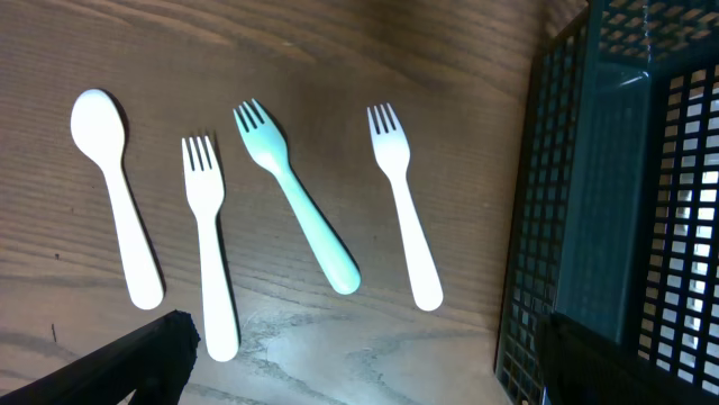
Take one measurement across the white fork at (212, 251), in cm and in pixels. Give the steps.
Actual span ≈ 16.3 cm
Opposite edges: (198, 138), (227, 360)
Apparent span = sqrt((227 - 198)^2 + (360 - 138)^2) = 224 px
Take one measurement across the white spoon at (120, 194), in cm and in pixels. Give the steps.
Actual span ≈ 15.7 cm
Opposite edges: (84, 92), (159, 302)
Apparent span = sqrt((159 - 84)^2 + (302 - 92)^2) = 223 px
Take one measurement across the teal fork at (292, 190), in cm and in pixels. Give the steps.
Actual span ≈ 15.9 cm
Opposite edges: (241, 104), (353, 291)
Apparent span = sqrt((353 - 241)^2 + (291 - 104)^2) = 218 px
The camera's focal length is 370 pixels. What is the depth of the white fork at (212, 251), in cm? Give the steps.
Distance = focal length * actual span / apparent span = 370 * 16.3 / 224 = 26.9 cm
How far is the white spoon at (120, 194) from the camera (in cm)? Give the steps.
Distance = focal length * actual span / apparent span = 370 * 15.7 / 223 = 26.0 cm
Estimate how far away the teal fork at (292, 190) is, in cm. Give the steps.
Distance = focal length * actual span / apparent span = 370 * 15.9 / 218 = 27.0 cm
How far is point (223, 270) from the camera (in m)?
0.265
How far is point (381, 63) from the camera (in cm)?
27.6
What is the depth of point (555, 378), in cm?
8.6
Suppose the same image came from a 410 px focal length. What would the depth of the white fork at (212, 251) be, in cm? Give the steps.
Distance = focal length * actual span / apparent span = 410 * 16.3 / 224 = 29.8 cm
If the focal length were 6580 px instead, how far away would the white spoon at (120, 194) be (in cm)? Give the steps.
Distance = focal length * actual span / apparent span = 6580 * 15.7 / 223 = 463.3 cm
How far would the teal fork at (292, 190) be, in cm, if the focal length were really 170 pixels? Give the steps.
Distance = focal length * actual span / apparent span = 170 * 15.9 / 218 = 12.4 cm
